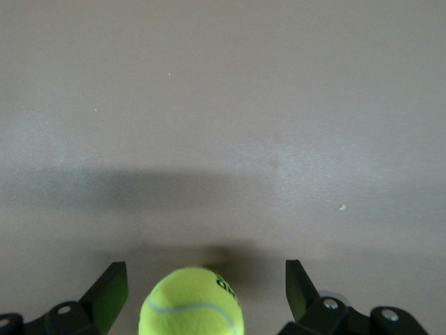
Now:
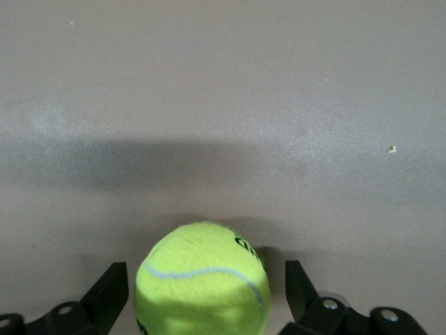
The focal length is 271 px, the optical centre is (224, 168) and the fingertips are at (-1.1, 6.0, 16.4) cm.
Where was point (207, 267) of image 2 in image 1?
[195, 303]
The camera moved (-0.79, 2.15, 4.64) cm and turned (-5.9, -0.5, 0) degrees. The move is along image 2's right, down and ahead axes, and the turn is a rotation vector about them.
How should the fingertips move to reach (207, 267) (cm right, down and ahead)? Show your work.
In image 1: (195, 303)
Lens distortion: small
With the camera's turn undone = (195, 303) rotated by (5.9, 0.5, 0) degrees = (199, 270)
Disparity in x = 199 - 207 = -8 px, too small to triangulate
Depth ≈ 11.6 cm
Right of the camera = (x - centre x) · depth / focal length = (207 - 224) · 11.6 / 271 = -0.7 cm
Down from the camera = (y - centre y) · depth / focal length = (267 - 168) · 11.6 / 271 = 4.2 cm
From the fingertips = (right, down, depth) - fingertips = (-0.7, 4.2, 11.6) - (-1.1, 6.0, 16.4) = (0.4, -1.8, -4.8) cm
Would closing now pinch that exact spot? no
